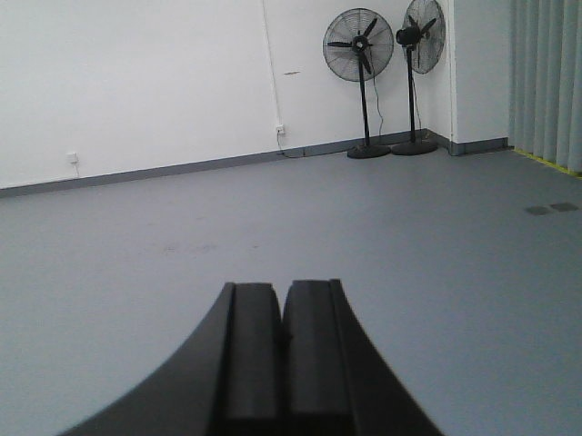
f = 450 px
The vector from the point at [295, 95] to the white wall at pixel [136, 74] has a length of 1.42 m.
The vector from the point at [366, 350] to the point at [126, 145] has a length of 4.40 m.
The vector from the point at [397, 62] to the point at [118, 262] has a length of 2.87 m.
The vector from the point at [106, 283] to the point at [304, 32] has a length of 2.72 m.
